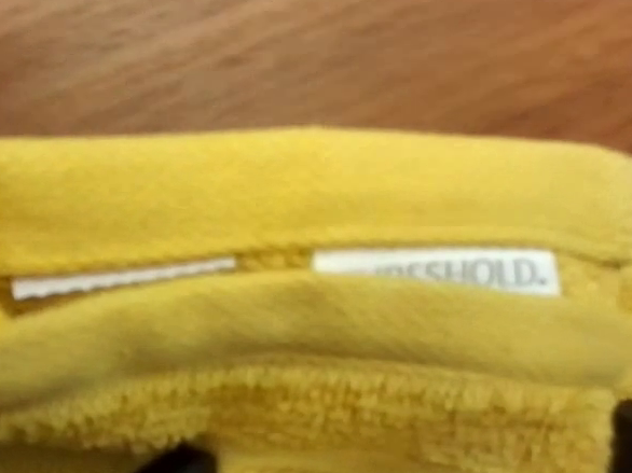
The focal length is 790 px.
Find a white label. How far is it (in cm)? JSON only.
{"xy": [519, 270], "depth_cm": 12.9}
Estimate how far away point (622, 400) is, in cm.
14.3
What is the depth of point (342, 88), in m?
0.147
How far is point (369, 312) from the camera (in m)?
0.121
